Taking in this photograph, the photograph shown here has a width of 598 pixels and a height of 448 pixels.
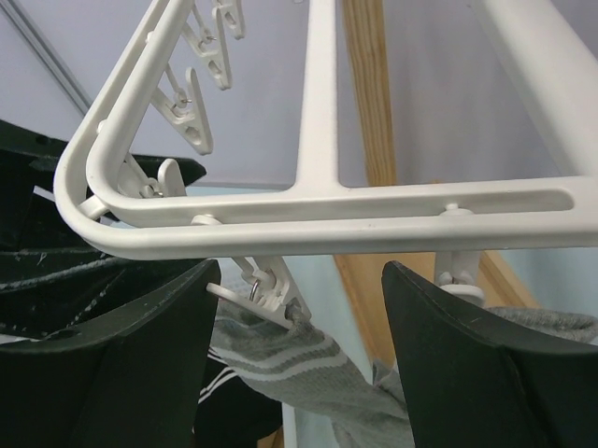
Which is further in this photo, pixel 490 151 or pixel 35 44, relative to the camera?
pixel 35 44

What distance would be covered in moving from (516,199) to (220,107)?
73.8 centimetres

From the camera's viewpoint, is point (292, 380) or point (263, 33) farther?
point (263, 33)

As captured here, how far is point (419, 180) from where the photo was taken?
74.3cm

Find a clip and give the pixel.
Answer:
(272, 288)

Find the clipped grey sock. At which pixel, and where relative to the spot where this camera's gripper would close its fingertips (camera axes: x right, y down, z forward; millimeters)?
(313,358), offset (6, 42, 12)

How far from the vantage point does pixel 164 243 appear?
0.12m

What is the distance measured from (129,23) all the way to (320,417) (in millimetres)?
755

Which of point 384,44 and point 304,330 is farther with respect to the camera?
point 384,44

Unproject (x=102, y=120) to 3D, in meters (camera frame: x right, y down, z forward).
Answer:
(-0.086, -0.045, 0.155)

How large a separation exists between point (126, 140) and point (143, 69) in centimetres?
4.0

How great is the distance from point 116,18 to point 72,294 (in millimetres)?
713

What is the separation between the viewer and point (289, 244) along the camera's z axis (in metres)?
0.12

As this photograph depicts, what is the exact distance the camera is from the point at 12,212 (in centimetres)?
18.8

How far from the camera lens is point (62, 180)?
0.14 meters

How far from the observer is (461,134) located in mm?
639

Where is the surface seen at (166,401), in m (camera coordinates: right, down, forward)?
(-0.035, 0.046, 0.094)

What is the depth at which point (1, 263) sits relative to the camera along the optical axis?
0.15 m

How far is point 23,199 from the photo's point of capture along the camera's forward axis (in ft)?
0.63
